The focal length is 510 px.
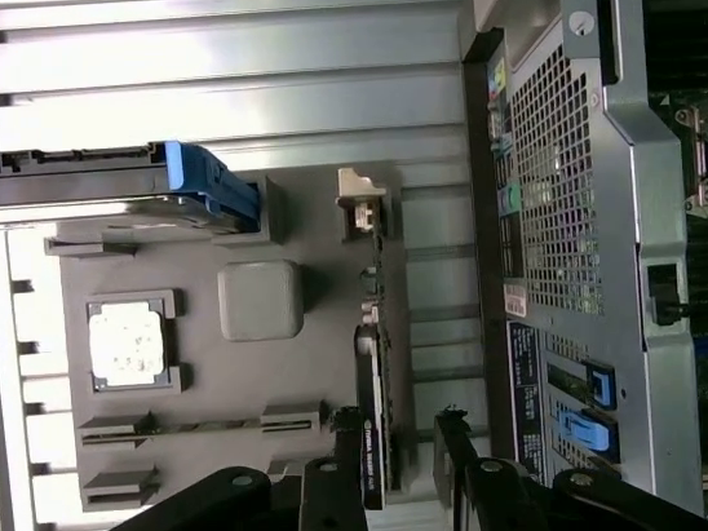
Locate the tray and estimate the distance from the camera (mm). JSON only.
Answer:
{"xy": [217, 376], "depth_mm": 325}

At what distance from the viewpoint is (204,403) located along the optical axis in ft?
1.07

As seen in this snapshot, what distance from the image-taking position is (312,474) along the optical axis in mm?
102

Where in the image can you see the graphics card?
(370, 408)

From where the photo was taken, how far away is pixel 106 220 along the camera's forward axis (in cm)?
19.7

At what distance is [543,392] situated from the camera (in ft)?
1.02

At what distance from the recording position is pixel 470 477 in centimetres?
10.0

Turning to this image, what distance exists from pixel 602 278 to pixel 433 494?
0.681 feet

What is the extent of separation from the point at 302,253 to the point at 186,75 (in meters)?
0.14

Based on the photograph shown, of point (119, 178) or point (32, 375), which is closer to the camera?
point (119, 178)

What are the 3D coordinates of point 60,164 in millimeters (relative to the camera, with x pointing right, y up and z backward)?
(-101, 35, -178)

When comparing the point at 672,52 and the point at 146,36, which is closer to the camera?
the point at 672,52

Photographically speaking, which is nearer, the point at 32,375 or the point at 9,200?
the point at 9,200

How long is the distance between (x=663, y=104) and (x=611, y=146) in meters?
0.18

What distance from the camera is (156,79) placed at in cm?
33.3

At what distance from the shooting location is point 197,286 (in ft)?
1.06

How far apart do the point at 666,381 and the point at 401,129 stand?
222mm

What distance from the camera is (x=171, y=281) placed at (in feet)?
1.06

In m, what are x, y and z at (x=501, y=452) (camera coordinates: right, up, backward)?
(0.093, -0.118, -0.313)
